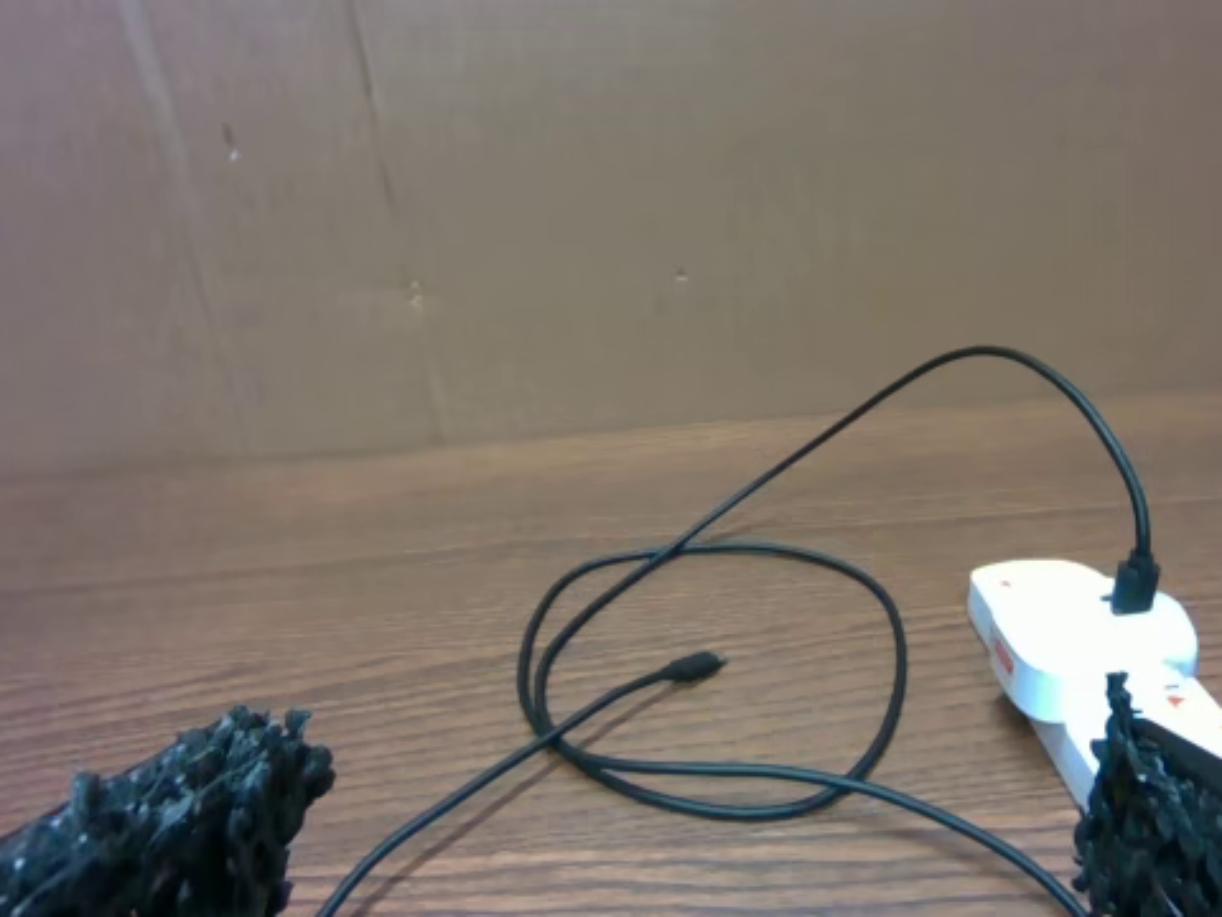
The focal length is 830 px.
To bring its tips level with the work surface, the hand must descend 182 mm.
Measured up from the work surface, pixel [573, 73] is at 251 mm.
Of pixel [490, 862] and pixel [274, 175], pixel [274, 175] is higher.
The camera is 255 mm above the work surface.
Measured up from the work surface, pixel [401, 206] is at 176 mm.
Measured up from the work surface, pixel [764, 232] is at 139 mm.
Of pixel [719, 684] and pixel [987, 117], pixel [719, 684] is lower.
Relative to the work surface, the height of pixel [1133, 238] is 115 mm.
